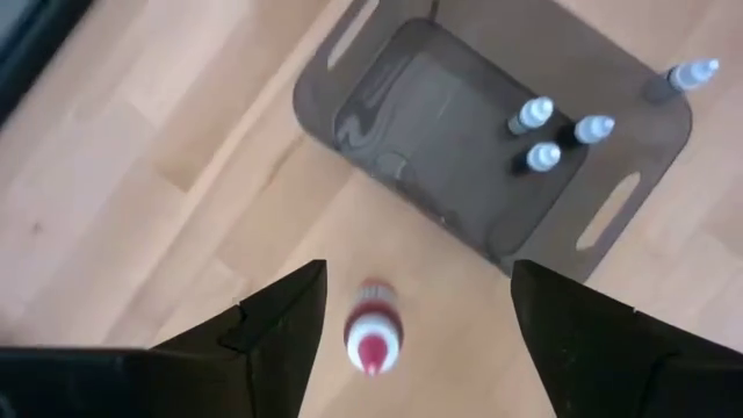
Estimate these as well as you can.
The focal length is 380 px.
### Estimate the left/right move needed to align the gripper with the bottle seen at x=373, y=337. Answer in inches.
0.4 left

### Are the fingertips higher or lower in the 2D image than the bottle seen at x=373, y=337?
higher

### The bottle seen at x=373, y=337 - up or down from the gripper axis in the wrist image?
down

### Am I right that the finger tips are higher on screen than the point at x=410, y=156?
no

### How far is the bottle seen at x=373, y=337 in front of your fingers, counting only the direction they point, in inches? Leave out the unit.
2.5

